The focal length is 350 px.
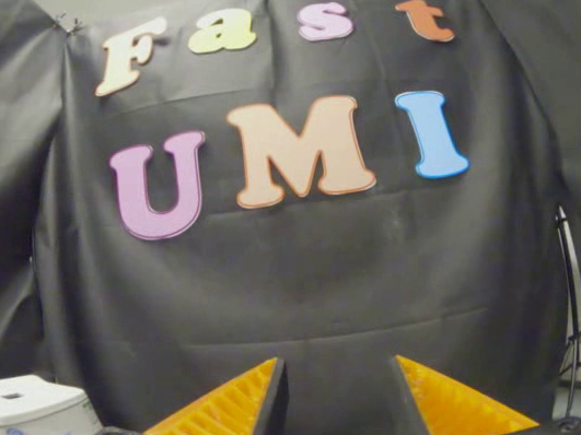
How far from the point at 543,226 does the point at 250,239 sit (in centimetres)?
82.8

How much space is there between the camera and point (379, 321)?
750 millimetres

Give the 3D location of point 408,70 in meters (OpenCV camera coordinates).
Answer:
(0.349, -0.516, 0.944)

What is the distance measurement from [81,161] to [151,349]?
623mm

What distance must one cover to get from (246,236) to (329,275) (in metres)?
0.219

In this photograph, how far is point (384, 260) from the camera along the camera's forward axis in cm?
80.2

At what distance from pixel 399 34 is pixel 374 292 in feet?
3.080

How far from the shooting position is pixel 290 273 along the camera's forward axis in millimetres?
797

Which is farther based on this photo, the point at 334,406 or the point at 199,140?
the point at 199,140

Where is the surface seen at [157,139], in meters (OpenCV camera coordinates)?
(-0.374, -0.239, 0.902)

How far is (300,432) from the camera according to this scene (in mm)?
674

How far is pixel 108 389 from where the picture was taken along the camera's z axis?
2.359 ft

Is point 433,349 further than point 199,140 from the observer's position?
No

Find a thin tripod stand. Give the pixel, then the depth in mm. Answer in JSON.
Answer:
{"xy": [578, 347], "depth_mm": 782}

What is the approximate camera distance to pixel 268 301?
2.558ft

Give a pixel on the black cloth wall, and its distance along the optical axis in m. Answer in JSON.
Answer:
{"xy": [310, 292], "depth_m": 0.784}

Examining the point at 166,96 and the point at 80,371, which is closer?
the point at 80,371

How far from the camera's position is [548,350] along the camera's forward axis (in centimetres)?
76.3

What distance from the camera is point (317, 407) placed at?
0.694 meters
